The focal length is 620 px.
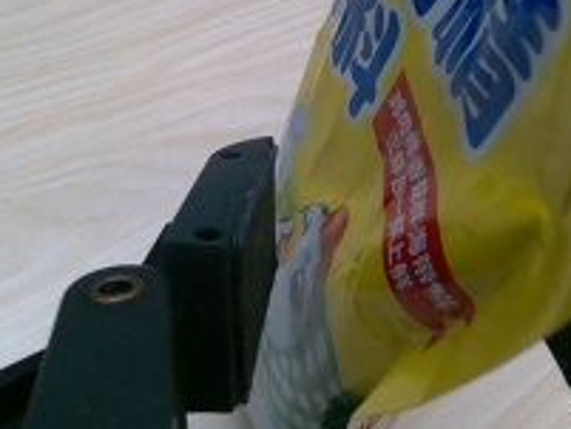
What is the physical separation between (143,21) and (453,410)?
21.0 centimetres

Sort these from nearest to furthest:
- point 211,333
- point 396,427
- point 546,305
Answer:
point 546,305
point 211,333
point 396,427

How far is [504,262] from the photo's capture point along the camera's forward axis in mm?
60

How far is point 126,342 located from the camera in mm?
67

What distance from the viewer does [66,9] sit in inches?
11.04

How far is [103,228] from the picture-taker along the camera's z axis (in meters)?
0.217

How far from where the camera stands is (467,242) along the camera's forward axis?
63 mm

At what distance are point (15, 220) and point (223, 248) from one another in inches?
6.19

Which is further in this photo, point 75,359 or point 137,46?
point 137,46

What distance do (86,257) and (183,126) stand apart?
0.067m

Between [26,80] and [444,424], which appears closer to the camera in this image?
[444,424]

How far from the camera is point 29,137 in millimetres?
236

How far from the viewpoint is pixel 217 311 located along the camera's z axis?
0.271ft

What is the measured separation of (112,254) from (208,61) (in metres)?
0.104

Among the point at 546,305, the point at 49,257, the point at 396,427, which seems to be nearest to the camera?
the point at 546,305

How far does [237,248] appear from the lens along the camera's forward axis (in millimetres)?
81

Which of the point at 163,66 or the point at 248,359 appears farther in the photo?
the point at 163,66

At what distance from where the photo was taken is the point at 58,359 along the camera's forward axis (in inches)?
2.55

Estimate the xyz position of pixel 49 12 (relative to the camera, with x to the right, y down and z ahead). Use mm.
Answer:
(-103, -89, 278)

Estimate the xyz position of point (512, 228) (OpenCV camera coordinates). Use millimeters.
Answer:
(22, 1, 58)

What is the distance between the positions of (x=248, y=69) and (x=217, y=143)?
4.7 cm

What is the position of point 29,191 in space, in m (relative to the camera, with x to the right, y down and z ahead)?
(-0.087, -0.008, 0.222)

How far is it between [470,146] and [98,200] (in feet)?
0.590
